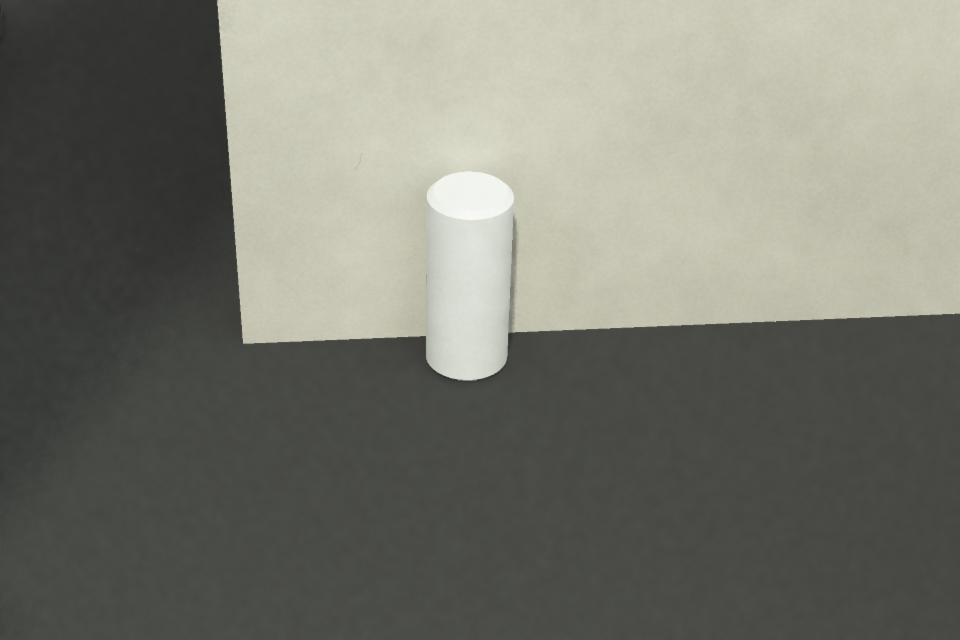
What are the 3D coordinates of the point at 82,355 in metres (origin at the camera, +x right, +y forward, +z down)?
(-0.088, 0.365, 0.008)

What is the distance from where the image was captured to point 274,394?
13.98 inches

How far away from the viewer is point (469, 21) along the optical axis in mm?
329

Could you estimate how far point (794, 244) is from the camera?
1.211 ft

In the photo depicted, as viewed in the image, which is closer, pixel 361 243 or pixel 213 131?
pixel 361 243

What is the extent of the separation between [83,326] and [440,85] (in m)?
0.102

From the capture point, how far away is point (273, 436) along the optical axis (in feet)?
1.128

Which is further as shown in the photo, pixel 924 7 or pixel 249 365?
pixel 249 365

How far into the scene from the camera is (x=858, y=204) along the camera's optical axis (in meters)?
0.364

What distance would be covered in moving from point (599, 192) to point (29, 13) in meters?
0.229

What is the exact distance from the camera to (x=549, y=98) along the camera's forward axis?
13.42 inches

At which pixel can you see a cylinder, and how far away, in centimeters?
(468, 274), 34.2 centimeters

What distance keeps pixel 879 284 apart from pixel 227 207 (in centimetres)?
16.1

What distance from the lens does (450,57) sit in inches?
13.11

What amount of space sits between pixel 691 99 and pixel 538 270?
5.2 cm

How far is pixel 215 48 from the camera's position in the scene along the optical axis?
19.13 inches

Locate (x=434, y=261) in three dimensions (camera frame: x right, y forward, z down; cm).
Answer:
(-1.0, 34.5, -1.2)

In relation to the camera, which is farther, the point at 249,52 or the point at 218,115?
the point at 218,115
